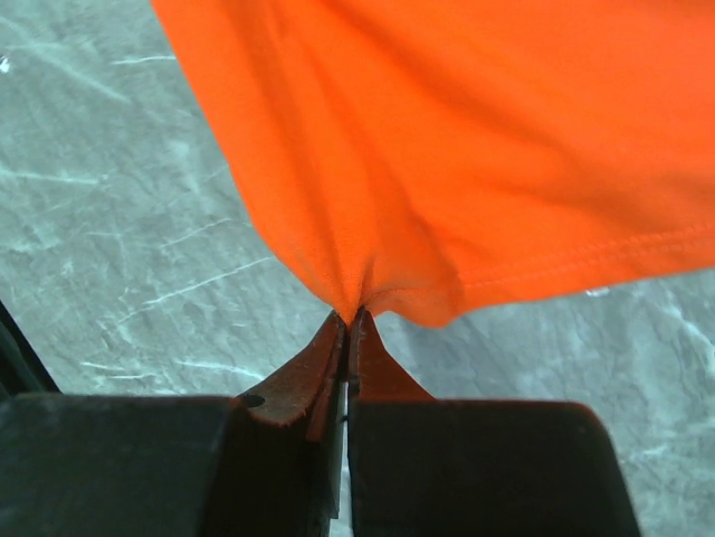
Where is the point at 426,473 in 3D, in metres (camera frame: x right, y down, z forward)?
(0.004, 0.014, 0.030)

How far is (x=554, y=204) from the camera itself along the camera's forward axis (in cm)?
16.6

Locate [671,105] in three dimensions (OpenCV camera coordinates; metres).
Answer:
(0.107, -0.056, 0.151)

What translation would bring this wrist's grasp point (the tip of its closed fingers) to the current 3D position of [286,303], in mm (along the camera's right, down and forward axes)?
(-31, -1, 54)

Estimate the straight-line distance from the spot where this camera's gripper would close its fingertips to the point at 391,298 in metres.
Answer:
0.034

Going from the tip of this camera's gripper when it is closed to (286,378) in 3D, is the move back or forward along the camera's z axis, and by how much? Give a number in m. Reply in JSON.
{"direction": "back", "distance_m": 0.061}

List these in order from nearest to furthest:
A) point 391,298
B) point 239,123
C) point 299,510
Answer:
point 299,510, point 239,123, point 391,298

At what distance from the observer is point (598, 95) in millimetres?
152

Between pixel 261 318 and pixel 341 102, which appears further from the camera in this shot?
pixel 261 318

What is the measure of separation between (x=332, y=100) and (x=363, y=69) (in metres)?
0.015

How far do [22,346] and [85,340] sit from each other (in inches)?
1.54

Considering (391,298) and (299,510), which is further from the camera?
(391,298)

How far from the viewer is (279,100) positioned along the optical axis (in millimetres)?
147

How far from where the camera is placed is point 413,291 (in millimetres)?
181

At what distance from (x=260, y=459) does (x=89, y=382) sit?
0.243 metres

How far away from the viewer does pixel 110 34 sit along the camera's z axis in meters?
0.169

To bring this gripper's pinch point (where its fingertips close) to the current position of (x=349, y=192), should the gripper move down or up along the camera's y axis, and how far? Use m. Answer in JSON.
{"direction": "up", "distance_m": 0.044}

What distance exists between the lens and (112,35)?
0.169 meters

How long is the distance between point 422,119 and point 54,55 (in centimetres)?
15.0

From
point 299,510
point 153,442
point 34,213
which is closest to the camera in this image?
point 153,442

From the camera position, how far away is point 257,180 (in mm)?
143

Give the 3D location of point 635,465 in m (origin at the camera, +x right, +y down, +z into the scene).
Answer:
(0.131, 0.097, 0.212)

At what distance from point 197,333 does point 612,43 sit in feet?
0.689

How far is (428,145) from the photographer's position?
0.537ft

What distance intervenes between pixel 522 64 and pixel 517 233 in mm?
61

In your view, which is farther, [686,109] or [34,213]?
[34,213]

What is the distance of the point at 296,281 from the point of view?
0.649 feet
